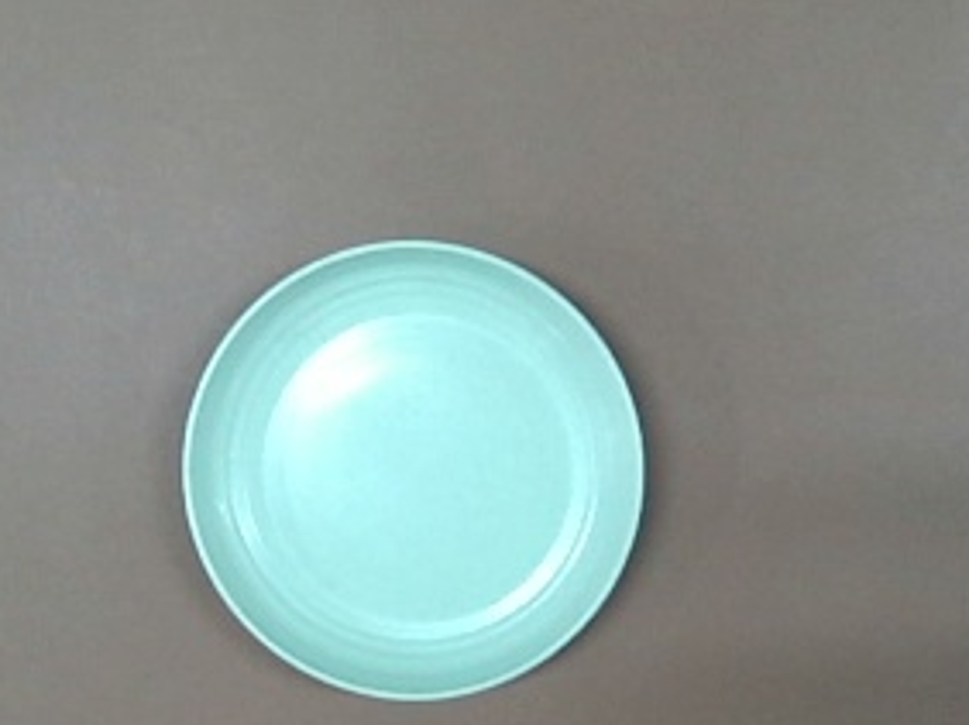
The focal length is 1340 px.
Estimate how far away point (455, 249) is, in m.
0.568
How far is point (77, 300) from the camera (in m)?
0.598
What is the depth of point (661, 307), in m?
0.594
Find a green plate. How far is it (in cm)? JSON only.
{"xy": [410, 431], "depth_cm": 59.9}
